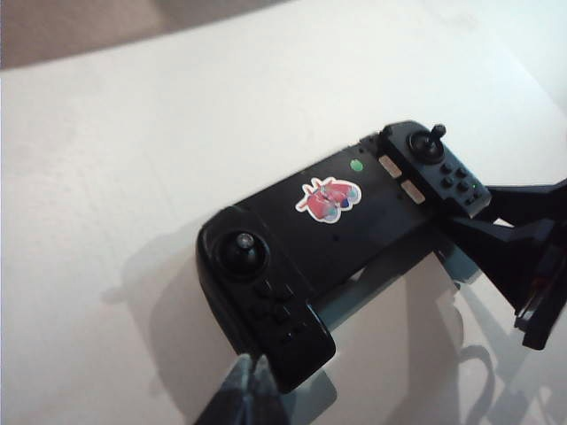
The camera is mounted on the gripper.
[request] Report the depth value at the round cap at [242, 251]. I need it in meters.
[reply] 0.223 meters
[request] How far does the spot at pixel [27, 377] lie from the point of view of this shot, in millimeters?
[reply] 205 millimeters
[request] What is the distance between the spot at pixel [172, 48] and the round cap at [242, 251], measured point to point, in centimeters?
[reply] 19.0 centimeters
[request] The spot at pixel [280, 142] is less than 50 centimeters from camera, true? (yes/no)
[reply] yes
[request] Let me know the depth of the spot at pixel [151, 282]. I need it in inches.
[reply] 9.6 inches
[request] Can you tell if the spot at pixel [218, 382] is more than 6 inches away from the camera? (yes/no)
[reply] yes
